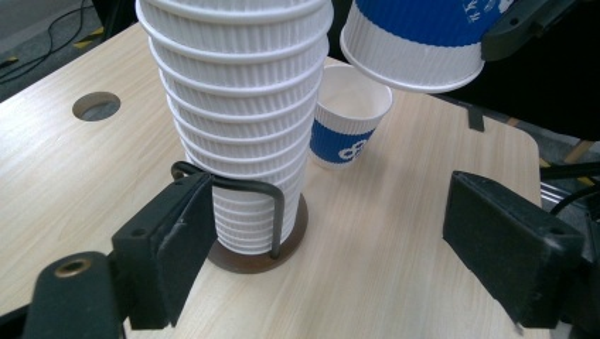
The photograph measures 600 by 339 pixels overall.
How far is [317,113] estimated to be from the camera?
0.280 meters

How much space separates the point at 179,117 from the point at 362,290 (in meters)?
0.213

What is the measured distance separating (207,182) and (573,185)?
1603 millimetres

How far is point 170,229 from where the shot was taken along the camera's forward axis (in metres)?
0.072

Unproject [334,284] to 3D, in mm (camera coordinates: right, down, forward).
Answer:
(31, 101, 267)

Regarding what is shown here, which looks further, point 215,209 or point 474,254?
point 215,209

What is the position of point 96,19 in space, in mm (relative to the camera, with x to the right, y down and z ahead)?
(-994, -738, 1492)

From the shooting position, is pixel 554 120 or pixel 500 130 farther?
pixel 554 120

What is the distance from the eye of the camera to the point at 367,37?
5.92 inches

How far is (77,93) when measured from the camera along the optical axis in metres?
0.358

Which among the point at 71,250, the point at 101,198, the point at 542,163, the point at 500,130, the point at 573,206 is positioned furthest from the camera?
the point at 542,163

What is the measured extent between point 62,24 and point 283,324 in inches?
71.18

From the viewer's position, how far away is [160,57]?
4.62 inches

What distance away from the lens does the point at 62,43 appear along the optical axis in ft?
4.453

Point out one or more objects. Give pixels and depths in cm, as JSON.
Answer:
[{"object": "standing cup", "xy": [347, 119], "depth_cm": 26.8}, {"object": "held cup", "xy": [416, 43], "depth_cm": 13.8}]

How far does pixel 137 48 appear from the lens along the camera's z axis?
423 millimetres

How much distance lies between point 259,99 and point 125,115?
0.293 m

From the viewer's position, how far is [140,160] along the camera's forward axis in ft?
1.034
